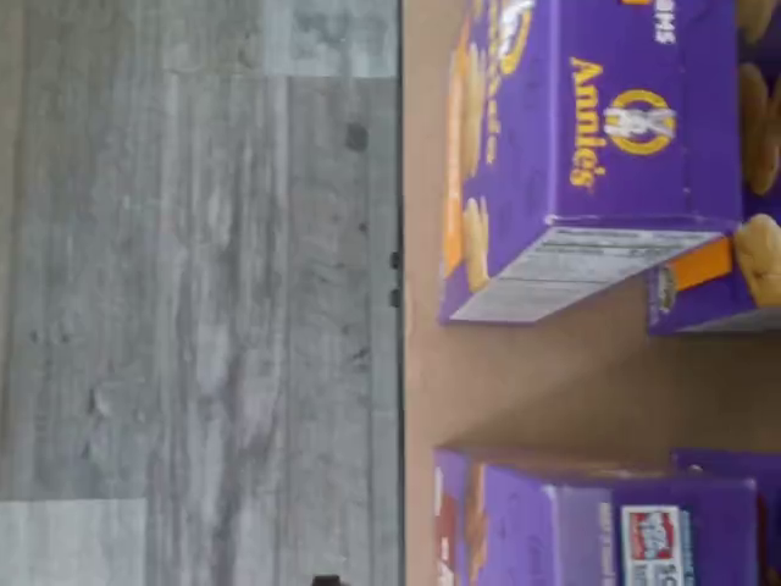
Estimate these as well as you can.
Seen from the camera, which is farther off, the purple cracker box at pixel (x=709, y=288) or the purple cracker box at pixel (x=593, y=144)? It would be the purple cracker box at pixel (x=709, y=288).
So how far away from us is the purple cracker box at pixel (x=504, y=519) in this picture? Depth: 19.9 cm.
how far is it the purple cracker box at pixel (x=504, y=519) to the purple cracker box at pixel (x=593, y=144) About 10.0 cm apart.
